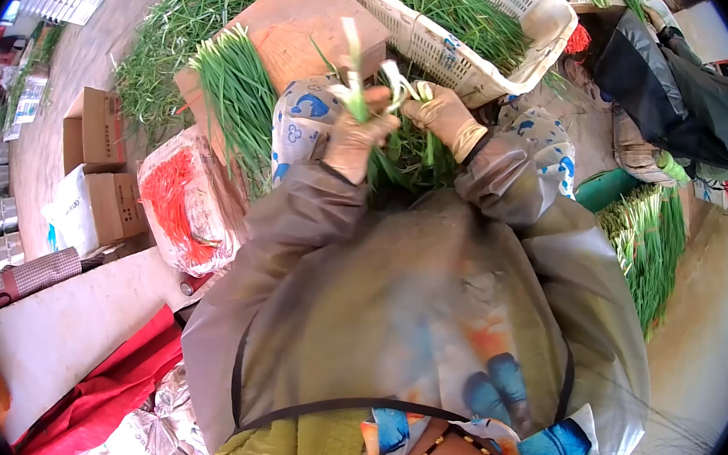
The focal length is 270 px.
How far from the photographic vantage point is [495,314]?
0.211 meters

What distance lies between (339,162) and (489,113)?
67.8 cm

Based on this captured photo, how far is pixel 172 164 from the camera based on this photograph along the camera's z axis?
0.702m

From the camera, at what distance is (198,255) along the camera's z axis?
77.5 centimetres

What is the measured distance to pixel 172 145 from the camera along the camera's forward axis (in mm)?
746

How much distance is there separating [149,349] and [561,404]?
95.7cm

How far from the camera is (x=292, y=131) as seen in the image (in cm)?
39.0

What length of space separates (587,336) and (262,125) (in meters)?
0.654

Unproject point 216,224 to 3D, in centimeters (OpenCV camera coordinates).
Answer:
(-46.0, -0.9, 75.5)

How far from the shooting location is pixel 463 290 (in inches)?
9.54

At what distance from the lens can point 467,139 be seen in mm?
291

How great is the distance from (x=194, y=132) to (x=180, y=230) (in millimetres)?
328

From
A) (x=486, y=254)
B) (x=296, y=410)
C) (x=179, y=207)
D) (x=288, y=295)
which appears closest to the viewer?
(x=296, y=410)

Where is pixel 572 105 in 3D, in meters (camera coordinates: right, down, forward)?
(0.854, -0.498, 0.772)

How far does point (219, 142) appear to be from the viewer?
575 millimetres

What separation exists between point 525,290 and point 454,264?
0.252ft

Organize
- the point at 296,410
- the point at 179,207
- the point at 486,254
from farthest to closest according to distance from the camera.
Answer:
the point at 179,207, the point at 486,254, the point at 296,410

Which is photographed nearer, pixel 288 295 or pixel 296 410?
pixel 296 410

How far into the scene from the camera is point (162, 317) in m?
0.691

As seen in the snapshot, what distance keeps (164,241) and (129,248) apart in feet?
1.590

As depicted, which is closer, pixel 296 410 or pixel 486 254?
pixel 296 410

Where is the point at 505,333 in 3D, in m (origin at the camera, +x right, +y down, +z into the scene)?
(0.118, 0.088, 0.190)
